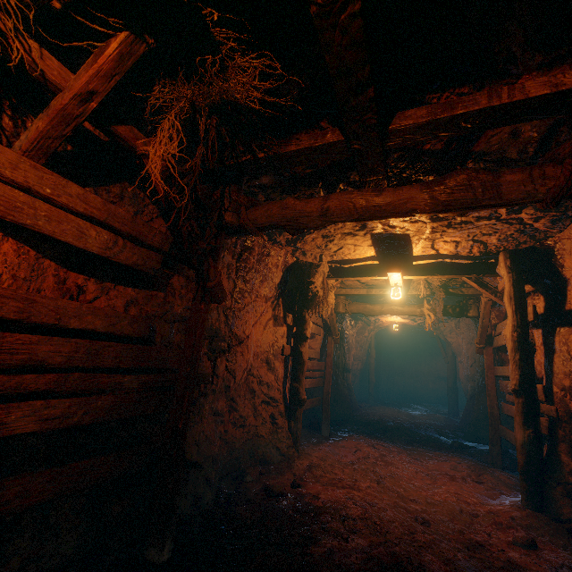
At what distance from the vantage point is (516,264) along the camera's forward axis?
17.4 ft

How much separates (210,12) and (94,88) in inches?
39.8

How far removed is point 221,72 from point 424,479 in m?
7.51

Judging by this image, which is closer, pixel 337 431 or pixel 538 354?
pixel 538 354

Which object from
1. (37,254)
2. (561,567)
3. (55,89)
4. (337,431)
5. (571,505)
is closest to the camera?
(55,89)

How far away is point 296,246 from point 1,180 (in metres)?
4.78

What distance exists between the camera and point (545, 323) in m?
5.05

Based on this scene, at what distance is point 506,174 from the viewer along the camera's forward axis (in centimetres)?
261

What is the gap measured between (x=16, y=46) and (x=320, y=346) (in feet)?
28.3

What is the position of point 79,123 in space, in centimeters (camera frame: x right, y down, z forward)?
(-161, -127, 223)

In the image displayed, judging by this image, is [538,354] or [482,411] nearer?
[538,354]

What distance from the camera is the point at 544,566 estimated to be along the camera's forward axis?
3.24m

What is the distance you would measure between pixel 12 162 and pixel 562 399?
714cm

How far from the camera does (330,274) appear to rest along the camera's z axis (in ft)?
23.5

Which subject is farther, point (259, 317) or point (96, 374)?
point (259, 317)

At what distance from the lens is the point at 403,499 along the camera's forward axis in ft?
15.7

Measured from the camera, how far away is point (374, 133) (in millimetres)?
2484

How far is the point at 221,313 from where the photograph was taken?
15.7 feet

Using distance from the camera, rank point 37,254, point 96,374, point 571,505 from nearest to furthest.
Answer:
1. point 37,254
2. point 96,374
3. point 571,505

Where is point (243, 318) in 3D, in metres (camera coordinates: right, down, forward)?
(-0.79, 0.60, 5.29)

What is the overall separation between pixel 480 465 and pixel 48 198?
9001mm

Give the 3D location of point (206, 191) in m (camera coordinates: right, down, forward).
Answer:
(-1.00, -1.20, 3.63)

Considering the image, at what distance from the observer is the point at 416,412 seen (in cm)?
1442
